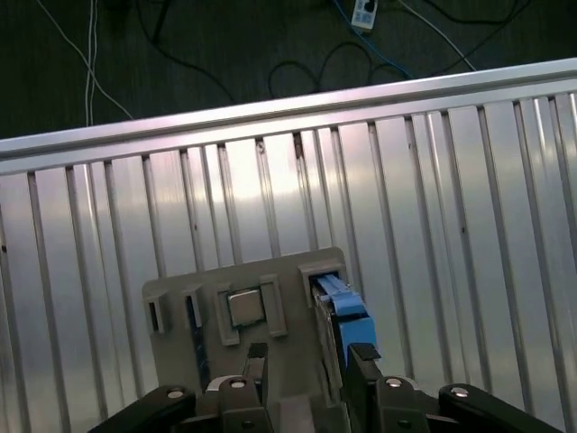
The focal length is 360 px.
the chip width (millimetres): 33
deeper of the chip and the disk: chip
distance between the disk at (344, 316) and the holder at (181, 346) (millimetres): 214
